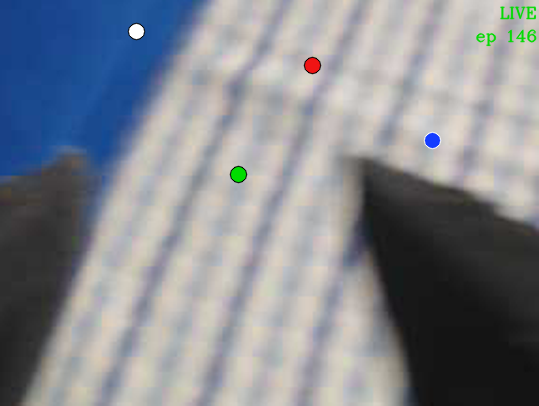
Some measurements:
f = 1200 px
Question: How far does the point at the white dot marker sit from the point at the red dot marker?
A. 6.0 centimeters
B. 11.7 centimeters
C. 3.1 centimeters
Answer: A. 6.0 centimeters

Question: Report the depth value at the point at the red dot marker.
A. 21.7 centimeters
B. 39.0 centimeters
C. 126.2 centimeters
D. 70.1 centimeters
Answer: B. 39.0 centimeters

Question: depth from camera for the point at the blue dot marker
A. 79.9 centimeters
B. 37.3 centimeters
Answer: B. 37.3 centimeters

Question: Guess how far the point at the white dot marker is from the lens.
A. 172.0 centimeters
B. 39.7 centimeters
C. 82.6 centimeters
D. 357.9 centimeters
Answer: B. 39.7 centimeters

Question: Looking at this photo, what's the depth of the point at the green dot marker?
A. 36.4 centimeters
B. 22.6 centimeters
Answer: A. 36.4 centimeters

